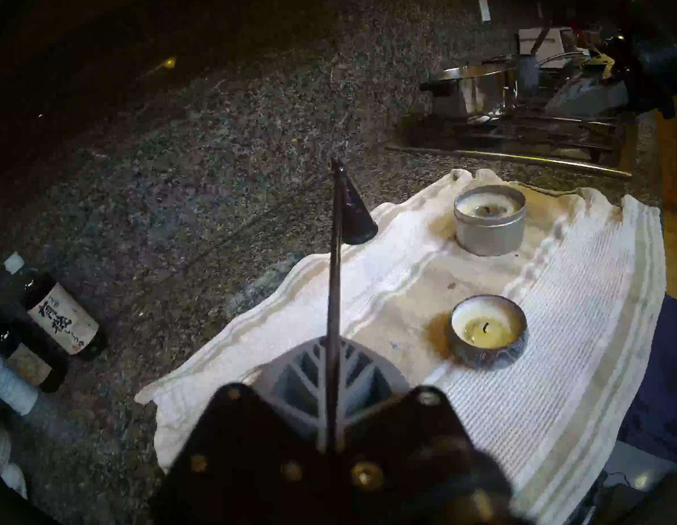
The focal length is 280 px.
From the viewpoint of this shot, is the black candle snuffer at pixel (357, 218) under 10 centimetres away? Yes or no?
no
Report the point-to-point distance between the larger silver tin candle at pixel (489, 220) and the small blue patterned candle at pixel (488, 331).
Roughly 13.0 centimetres in a straight line.
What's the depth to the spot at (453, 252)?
It's about 33.4 centimetres away.
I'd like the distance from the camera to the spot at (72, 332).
Close to 34.7 centimetres.
